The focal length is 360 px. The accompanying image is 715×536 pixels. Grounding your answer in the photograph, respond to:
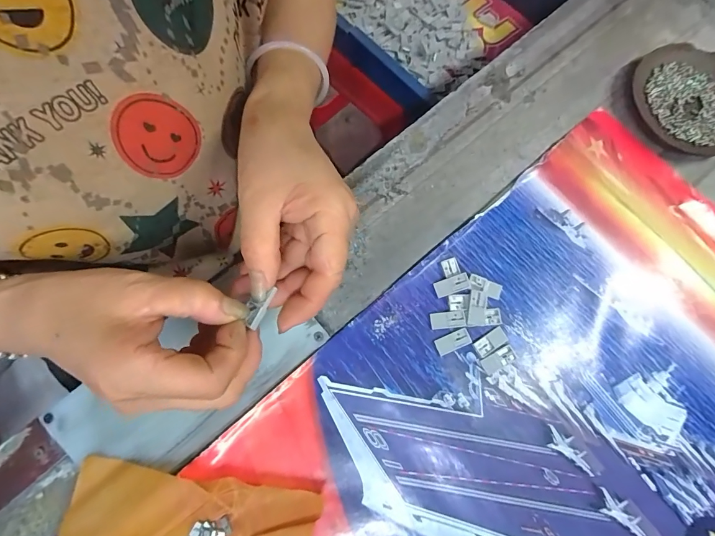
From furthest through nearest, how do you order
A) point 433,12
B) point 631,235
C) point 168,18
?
point 433,12 > point 631,235 > point 168,18

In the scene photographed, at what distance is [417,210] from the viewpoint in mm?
323

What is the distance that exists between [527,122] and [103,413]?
1.432 ft

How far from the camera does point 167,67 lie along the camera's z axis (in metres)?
0.201

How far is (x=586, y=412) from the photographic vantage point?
0.934 ft

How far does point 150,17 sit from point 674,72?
450 mm

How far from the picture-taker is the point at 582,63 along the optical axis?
1.207ft

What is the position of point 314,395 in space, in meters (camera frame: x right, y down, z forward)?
(-0.034, 0.100, 0.280)

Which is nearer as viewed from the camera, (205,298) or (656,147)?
(205,298)

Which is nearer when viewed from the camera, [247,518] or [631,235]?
[247,518]

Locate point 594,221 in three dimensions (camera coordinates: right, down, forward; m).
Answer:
(0.209, -0.040, 0.322)

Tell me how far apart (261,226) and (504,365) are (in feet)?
0.714

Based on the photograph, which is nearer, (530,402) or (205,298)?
(205,298)

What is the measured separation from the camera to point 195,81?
0.213m

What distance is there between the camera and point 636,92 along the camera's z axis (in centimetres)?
35.5

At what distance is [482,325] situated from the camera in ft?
0.969

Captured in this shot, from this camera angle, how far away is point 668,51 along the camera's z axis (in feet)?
1.185

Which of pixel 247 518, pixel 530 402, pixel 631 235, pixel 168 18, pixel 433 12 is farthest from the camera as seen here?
pixel 433 12

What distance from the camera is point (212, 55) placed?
0.717 ft

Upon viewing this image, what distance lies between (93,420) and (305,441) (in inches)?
6.15

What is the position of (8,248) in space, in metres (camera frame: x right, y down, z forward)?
(-0.197, -0.010, 0.203)

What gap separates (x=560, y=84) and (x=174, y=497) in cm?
48.2

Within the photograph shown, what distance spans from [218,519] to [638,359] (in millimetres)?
349
